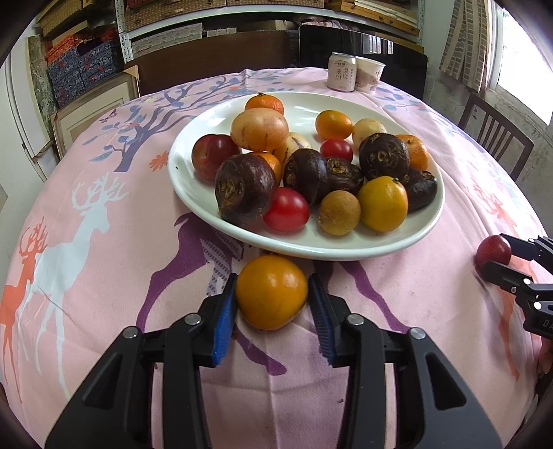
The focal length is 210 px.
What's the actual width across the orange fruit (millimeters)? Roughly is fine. 35 millimetres.
